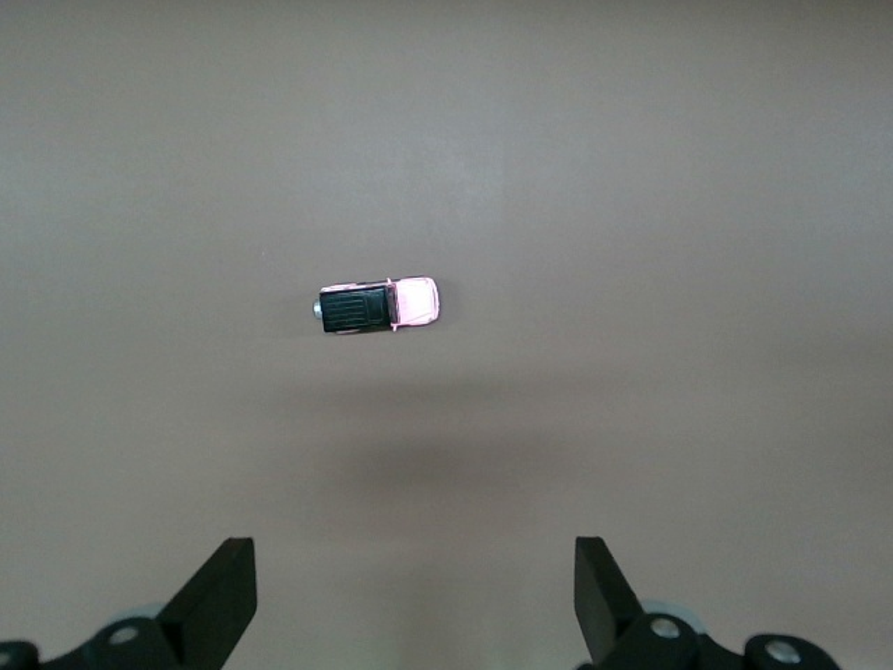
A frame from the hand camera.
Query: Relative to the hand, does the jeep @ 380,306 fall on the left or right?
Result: left
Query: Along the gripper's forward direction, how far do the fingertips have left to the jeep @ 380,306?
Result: 41 cm
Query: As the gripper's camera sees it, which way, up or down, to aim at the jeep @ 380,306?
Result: up
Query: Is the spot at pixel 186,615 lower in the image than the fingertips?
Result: yes
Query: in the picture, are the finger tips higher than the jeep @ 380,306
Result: no
